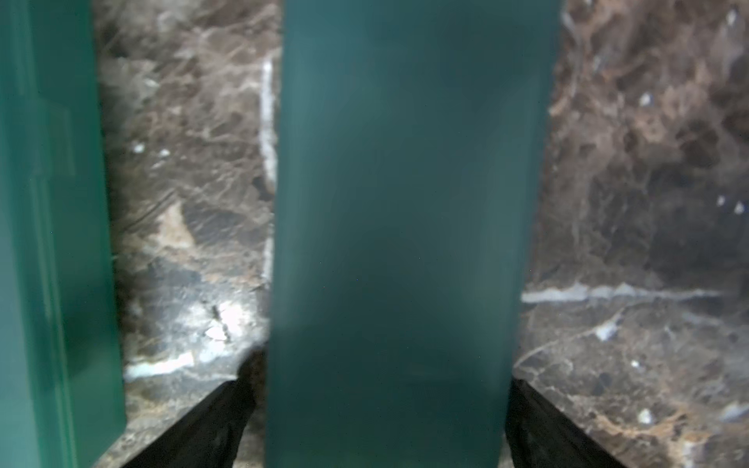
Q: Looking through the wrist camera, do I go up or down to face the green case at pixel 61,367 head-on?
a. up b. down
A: a
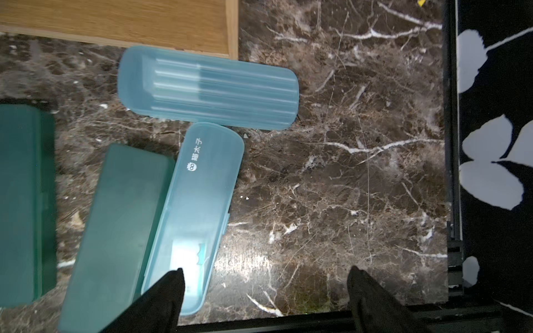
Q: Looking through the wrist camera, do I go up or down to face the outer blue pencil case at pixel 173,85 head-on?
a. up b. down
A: a
